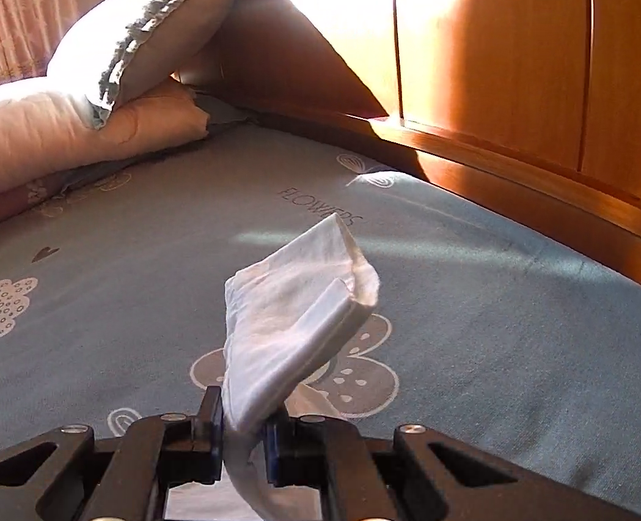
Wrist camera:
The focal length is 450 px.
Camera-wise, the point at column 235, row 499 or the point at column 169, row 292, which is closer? the point at column 235, row 499
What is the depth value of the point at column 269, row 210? around 56 cm
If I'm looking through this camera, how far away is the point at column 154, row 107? around 75 cm
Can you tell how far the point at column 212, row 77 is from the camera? around 92 cm
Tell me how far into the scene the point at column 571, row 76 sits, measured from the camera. around 38 cm
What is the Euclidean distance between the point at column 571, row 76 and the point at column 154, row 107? around 66 cm
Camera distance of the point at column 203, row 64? around 90 cm
